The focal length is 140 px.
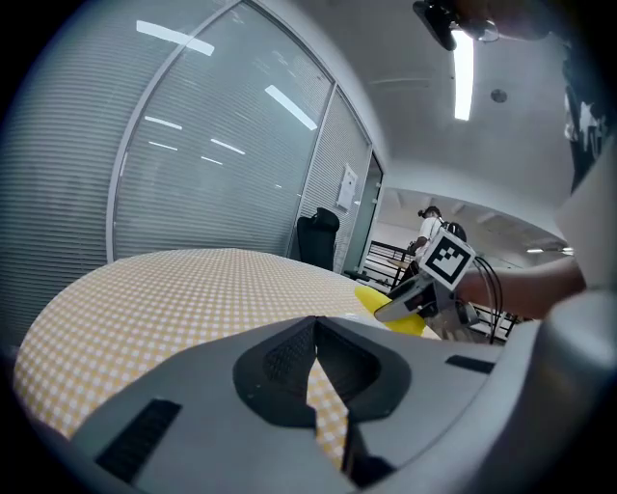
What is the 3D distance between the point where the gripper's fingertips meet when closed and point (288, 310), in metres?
0.261

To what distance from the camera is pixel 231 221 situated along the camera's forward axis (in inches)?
29.54

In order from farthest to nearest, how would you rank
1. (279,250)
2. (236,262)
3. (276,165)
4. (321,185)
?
(321,185) → (279,250) → (276,165) → (236,262)

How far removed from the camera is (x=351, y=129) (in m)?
1.330

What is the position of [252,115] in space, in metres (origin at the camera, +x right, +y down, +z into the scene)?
(-0.321, -0.728, 0.614)

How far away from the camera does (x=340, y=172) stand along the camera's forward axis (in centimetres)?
139.3

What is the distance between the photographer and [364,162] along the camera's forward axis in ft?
5.713

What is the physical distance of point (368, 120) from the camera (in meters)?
1.526

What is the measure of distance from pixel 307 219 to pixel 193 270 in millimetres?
809

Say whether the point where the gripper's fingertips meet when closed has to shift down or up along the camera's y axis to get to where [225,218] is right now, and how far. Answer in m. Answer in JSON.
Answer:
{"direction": "up", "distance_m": 0.206}

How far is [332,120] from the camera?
3.514ft

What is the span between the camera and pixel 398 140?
7.564ft

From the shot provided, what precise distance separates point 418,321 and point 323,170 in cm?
126.4

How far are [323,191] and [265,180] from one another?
0.600m

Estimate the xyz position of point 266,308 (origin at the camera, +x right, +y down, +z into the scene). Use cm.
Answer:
(-10.3, 14.6, 32.3)

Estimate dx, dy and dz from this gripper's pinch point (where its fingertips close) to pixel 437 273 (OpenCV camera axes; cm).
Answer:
(17.4, -1.5, 5.9)

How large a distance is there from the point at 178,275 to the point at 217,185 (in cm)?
50.6

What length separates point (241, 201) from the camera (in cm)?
75.9

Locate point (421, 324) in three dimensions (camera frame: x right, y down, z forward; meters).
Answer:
(0.208, 0.146, 0.214)

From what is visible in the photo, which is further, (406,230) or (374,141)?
(406,230)

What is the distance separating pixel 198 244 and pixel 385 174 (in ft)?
10.073

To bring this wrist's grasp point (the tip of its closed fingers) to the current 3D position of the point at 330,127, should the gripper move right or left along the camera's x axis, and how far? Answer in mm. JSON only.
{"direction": "right", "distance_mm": 170}

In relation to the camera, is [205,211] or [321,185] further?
[321,185]

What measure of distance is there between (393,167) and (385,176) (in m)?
0.256

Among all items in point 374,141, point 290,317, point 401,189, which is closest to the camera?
point 290,317

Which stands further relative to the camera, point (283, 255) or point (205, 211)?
point (283, 255)

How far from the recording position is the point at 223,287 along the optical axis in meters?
0.352
